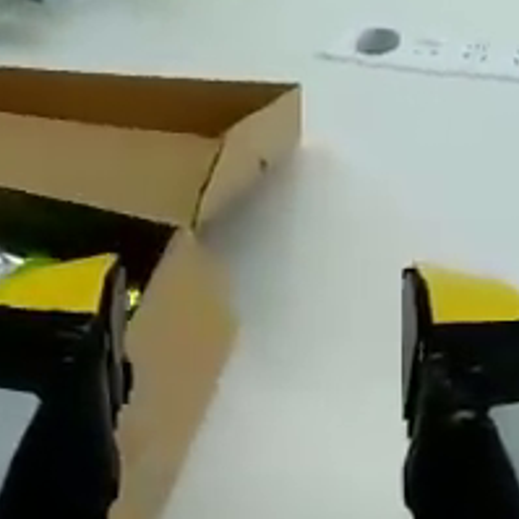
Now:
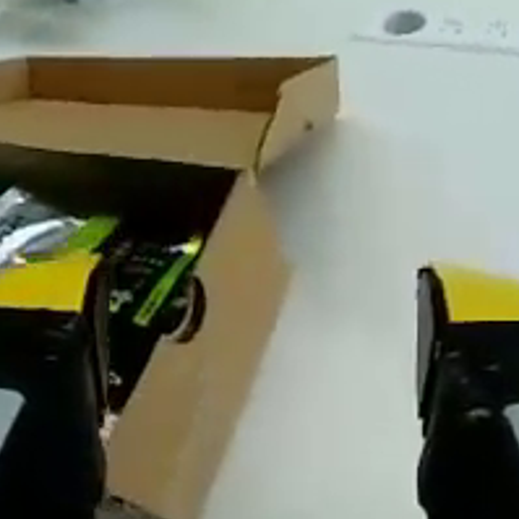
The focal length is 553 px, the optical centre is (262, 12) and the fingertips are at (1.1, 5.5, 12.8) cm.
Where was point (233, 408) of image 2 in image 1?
[174, 463]
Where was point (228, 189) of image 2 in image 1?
[166, 241]
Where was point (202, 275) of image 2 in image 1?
[130, 342]
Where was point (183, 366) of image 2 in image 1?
[135, 417]
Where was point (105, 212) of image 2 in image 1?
[43, 251]
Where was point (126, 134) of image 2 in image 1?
[73, 159]
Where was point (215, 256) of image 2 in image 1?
[145, 321]
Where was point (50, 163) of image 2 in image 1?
out of view
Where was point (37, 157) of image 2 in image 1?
out of view
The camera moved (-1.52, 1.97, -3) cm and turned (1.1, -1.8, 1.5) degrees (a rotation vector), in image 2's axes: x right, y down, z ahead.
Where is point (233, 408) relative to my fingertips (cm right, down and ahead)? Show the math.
Same point in image 1: (174, 463)
Lens distortion: too large to triangulate
Depth by eye: about 20.0 cm
Right of the camera: about -1.3 cm
Down from the camera: about 17.6 cm
Offset = (right, down, depth) - fingertips = (-1.3, 17.6, 20.0) - (1.1, 5.5, 12.8) = (-2.4, 12.1, 7.2) cm
Between the fingers? no
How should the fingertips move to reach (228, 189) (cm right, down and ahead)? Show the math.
Same point in image 1: (166, 241)
Lens distortion: too large to triangulate
Depth by eye: about 24.9 cm
Right of the camera: about -1.6 cm
Down from the camera: about 8.2 cm
Offset = (right, down, depth) - fingertips = (-1.6, 8.2, 24.9) - (1.1, 5.5, 12.8) = (-2.7, 2.7, 12.1) cm
Between the fingers? no
